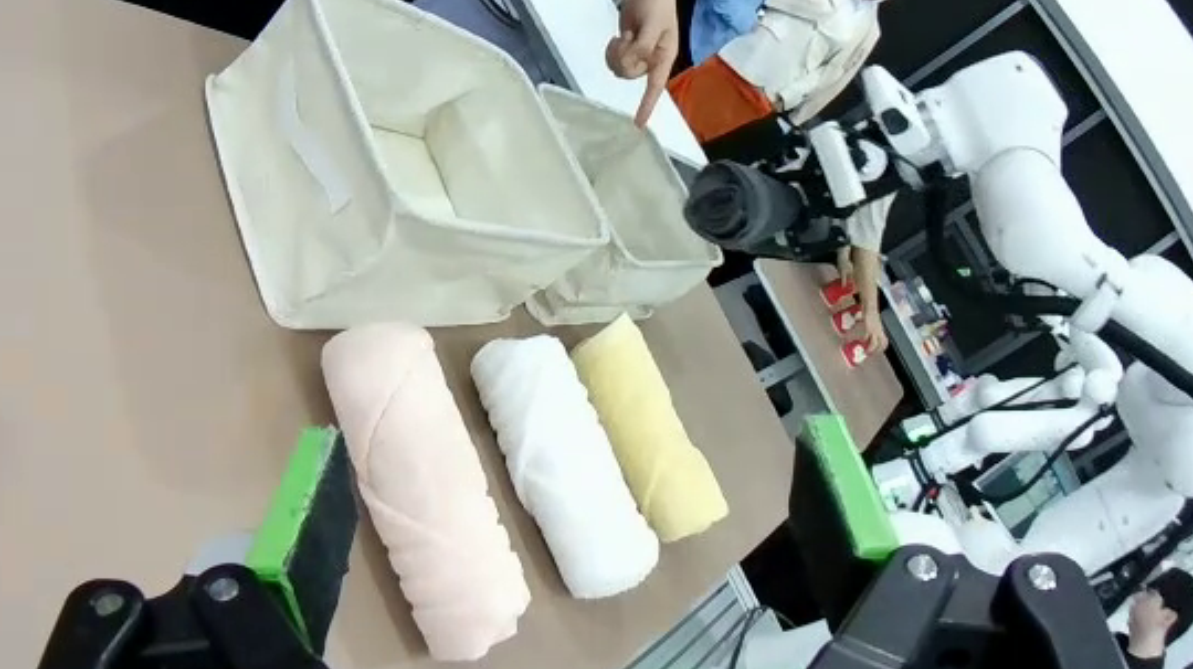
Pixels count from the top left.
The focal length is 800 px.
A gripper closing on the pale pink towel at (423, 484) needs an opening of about 72 mm.
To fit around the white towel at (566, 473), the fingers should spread 80 mm.
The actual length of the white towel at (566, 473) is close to 213 mm.
